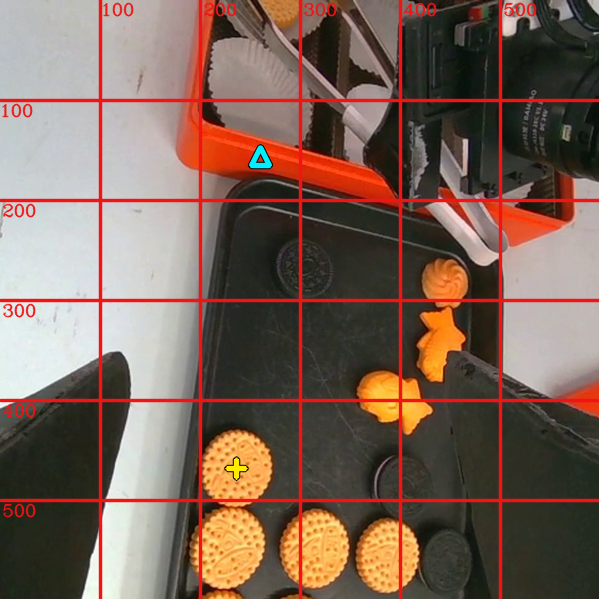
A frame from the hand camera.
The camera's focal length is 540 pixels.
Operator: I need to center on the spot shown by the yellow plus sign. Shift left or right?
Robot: Left.
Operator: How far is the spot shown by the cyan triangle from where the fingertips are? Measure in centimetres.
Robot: 24.0 centimetres.
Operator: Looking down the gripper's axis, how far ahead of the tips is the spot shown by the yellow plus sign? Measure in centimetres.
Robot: 5.6 centimetres.
